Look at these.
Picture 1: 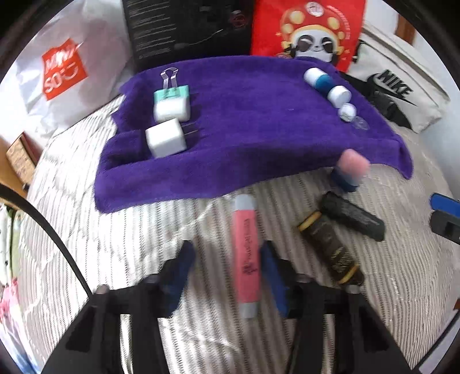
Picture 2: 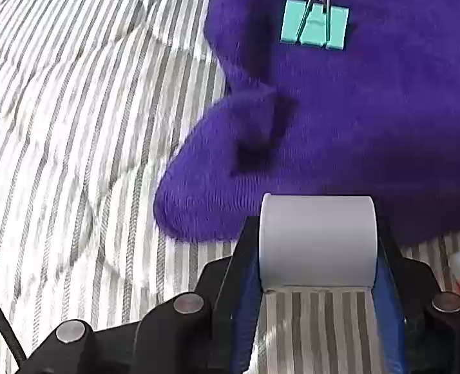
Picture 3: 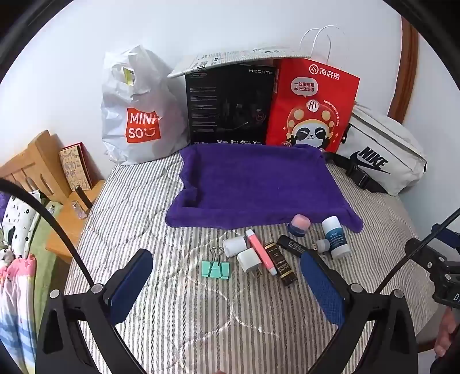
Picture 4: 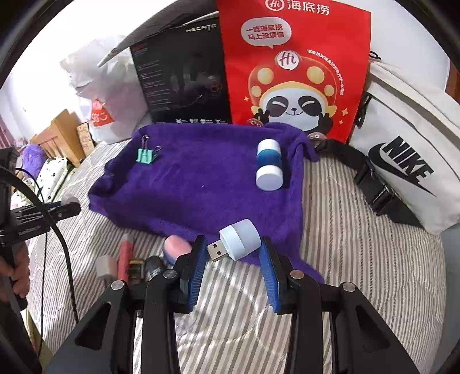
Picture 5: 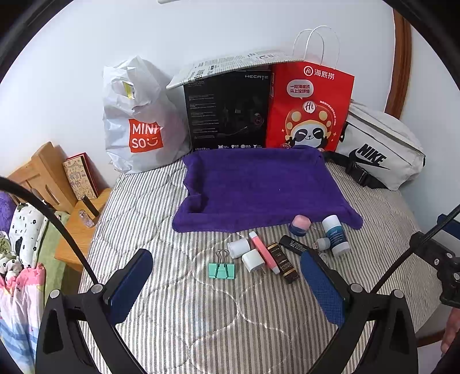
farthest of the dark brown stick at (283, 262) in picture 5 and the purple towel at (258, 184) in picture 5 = purple towel
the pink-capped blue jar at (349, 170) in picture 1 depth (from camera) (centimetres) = 12.4
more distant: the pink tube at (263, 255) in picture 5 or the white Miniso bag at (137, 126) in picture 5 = white Miniso bag
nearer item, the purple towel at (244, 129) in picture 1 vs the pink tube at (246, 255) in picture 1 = pink tube
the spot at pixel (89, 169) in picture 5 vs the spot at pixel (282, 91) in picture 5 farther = spot at pixel (89, 169) in picture 5
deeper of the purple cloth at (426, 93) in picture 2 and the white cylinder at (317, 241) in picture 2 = purple cloth
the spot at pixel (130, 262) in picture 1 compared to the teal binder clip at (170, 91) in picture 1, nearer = spot at pixel (130, 262) in picture 1
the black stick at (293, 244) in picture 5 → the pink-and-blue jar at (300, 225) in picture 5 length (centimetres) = 3.7
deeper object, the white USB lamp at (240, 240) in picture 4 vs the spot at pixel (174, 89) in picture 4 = spot at pixel (174, 89) in picture 4
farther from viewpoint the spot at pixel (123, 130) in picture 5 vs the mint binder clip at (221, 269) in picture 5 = spot at pixel (123, 130) in picture 5
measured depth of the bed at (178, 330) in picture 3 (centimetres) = 19.2
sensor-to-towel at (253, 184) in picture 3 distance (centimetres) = 37.9
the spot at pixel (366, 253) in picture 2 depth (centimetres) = 10.0
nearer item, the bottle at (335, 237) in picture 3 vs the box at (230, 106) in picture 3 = bottle
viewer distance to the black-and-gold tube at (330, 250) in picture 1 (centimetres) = 11.2
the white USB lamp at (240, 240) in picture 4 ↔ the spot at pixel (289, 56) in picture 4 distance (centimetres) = 26.1
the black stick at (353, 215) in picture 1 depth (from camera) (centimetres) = 12.2
